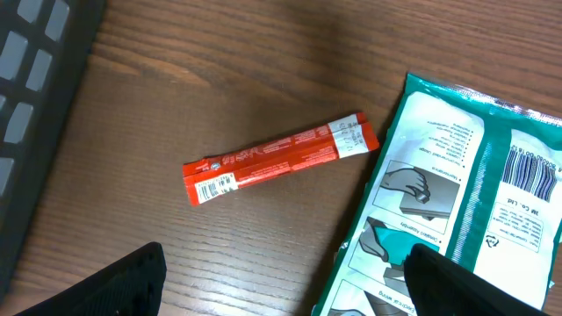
<question>Quick one: lateral offset from the jaws to the barcode at (529, 174)?</question>
<answer>Approximately 0.178 m to the right.</answer>
<question>Which way is the red stick packet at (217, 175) from the fingertips, left or right, and how far?</question>
<answer>It comes to 0.051 m to the left.</answer>
<question>Compute the distance along the gripper's forward axis from the finger tips to the red stick packet.</question>
<answer>Looks like 0.125 m.</answer>
<question>How far back from the lens is the barcode at (529, 174)?</question>
<answer>Its depth is about 0.202 m.</answer>
